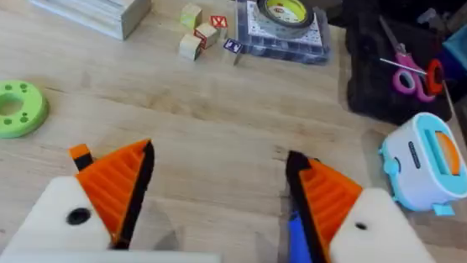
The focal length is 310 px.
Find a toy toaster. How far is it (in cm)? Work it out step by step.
Pixel: (423, 160)
Edges: (405, 123), (444, 215)
Apparent size = √((444 − 405)² + (215 − 123)²) = 100 px
Real size ≈ 14.0 cm
Depth = focal length × real size ÷ apparent size = 310 × 14.0 ÷ 100 = 43.4 cm
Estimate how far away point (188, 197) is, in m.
0.429
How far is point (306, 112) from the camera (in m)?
0.547
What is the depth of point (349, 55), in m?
0.644
